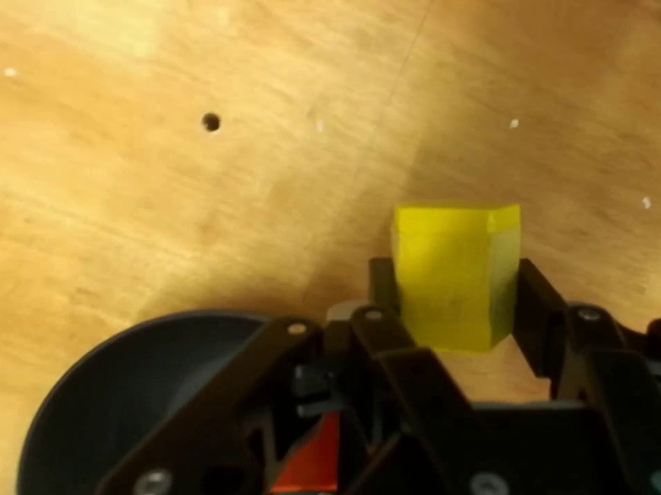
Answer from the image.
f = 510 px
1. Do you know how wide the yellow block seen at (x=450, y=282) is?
37 millimetres
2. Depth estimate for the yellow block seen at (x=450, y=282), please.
150 millimetres
